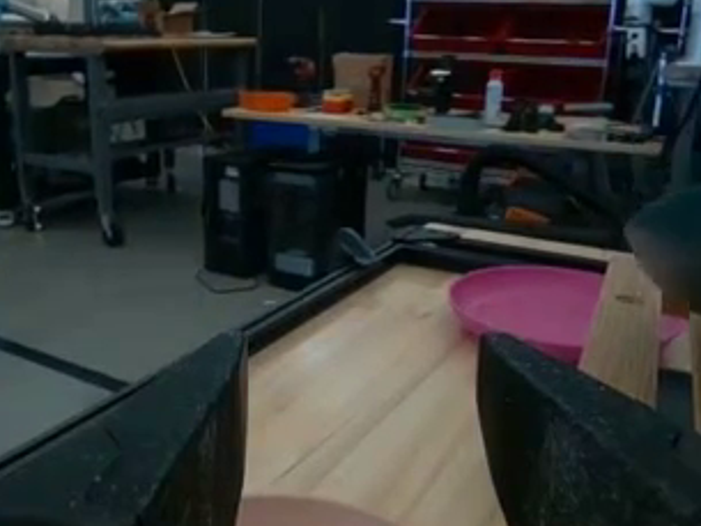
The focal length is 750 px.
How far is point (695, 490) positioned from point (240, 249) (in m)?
3.564

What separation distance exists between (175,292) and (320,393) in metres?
2.900

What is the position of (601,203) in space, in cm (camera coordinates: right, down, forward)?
(84.9, -20.5, 257.9)

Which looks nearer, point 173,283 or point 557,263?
point 557,263

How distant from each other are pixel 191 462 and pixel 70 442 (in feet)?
0.038

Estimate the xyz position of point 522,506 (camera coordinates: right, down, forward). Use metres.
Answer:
(0.021, 0.030, 0.093)

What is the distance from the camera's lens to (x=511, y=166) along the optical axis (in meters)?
3.031

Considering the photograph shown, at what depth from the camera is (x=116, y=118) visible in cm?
375.1

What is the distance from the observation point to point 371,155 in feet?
11.859

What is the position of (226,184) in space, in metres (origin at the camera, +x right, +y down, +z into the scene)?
(-0.596, -0.374, 3.525)

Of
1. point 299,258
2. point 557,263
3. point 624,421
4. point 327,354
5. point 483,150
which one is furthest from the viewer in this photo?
point 299,258

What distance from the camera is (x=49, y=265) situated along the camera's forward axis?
3637 mm

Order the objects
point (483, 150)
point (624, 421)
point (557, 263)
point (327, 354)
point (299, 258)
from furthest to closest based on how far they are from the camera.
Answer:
point (299, 258)
point (483, 150)
point (557, 263)
point (327, 354)
point (624, 421)

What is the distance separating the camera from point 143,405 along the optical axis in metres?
0.079

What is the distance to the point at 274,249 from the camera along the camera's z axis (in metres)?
3.600

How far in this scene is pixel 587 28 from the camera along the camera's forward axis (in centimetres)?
372.0

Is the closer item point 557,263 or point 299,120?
point 557,263

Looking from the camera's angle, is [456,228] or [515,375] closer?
[515,375]

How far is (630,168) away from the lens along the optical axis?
279.8 centimetres

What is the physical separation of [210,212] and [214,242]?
0.496 feet

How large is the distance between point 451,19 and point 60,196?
2.464 m

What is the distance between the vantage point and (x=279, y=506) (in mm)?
388
